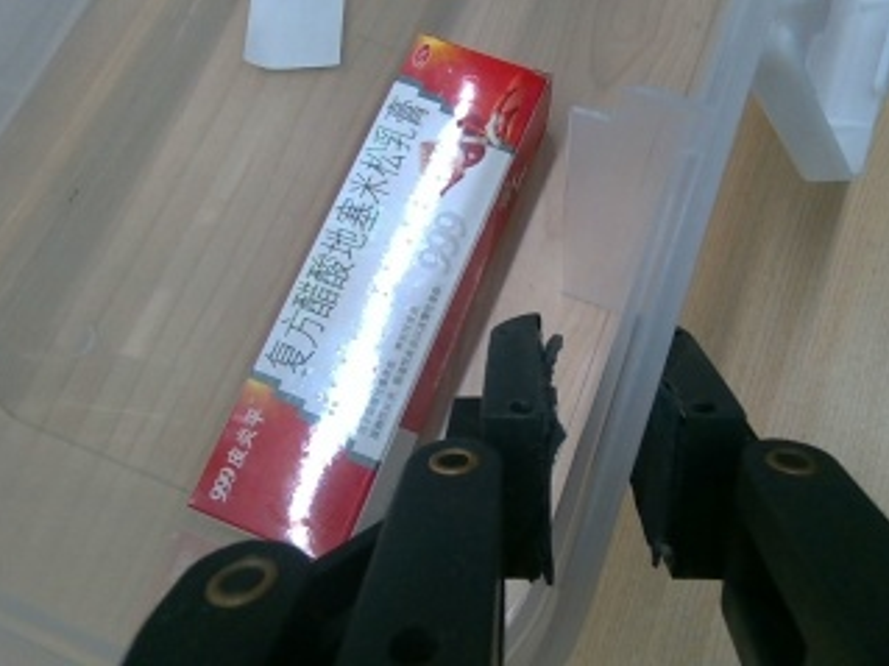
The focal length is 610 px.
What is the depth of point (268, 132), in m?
0.195
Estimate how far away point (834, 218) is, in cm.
18.3
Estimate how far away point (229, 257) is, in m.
0.184
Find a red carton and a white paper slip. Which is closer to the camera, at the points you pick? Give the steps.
Red carton: at (358, 349), depth ≈ 14.8 cm
White paper slip: at (288, 45), depth ≈ 20.0 cm
Compare the depths: 14.8 < 20.0
Closer to the camera: red carton
